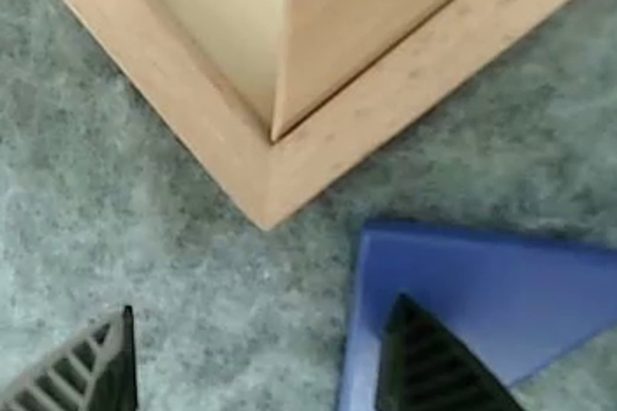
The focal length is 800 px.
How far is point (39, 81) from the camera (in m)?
0.12
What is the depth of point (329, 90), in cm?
11.1
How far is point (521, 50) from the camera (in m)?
0.12
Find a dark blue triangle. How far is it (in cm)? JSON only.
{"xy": [515, 294], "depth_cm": 12.1}
